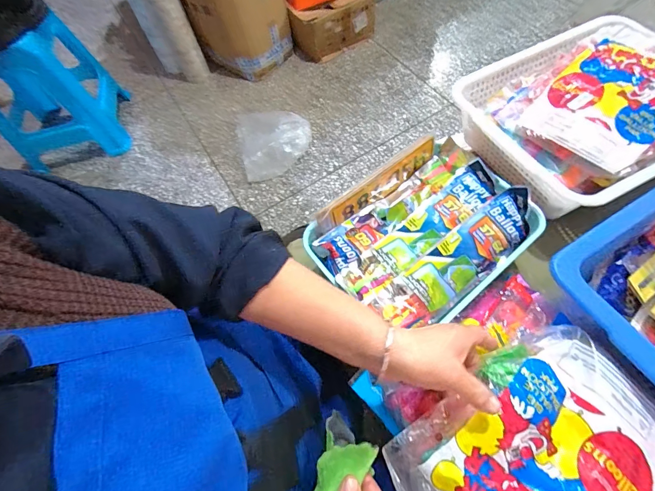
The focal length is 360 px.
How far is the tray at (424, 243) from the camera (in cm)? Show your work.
Edges: (353, 296), (486, 166)
Real size ≈ 25.5 cm
Apparent size = sqrt((486 - 353)^2 + (296 - 166)^2) = 186 px
Distance from the camera = focal length * real size / apparent size = 360 * 25.5 / 186 = 49.4 cm
